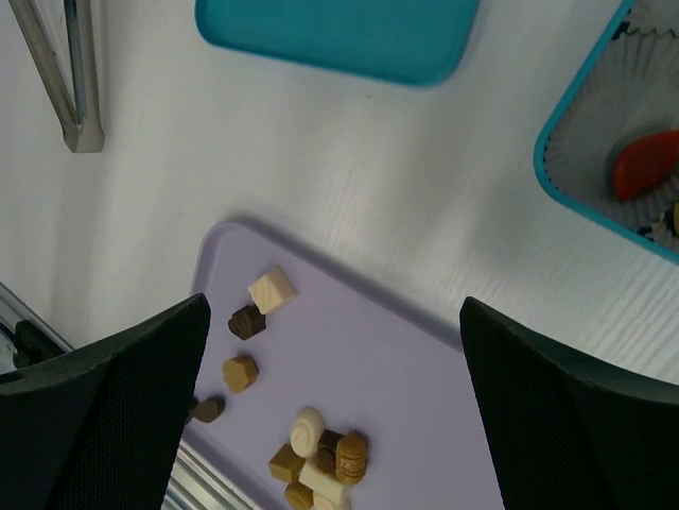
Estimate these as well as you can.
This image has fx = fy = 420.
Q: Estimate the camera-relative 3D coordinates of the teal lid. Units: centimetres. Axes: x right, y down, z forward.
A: 3.6, -11.9, 23.2
